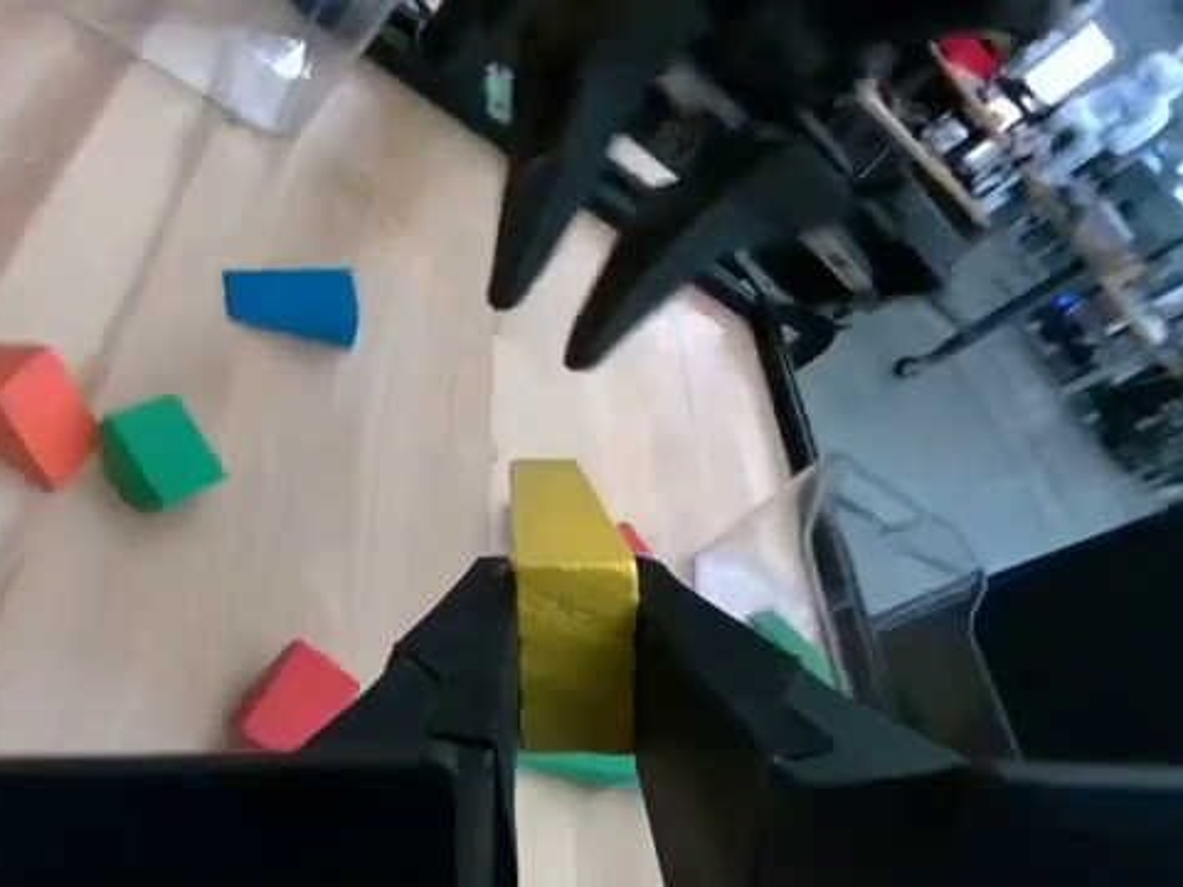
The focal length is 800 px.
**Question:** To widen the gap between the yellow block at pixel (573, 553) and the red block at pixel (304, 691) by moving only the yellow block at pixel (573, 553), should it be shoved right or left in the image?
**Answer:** Right

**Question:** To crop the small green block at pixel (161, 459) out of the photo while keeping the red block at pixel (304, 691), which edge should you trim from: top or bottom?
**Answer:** Top

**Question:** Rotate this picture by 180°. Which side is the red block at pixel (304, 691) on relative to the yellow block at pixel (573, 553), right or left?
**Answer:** Right

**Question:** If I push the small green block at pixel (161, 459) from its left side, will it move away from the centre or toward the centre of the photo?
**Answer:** Toward the centre

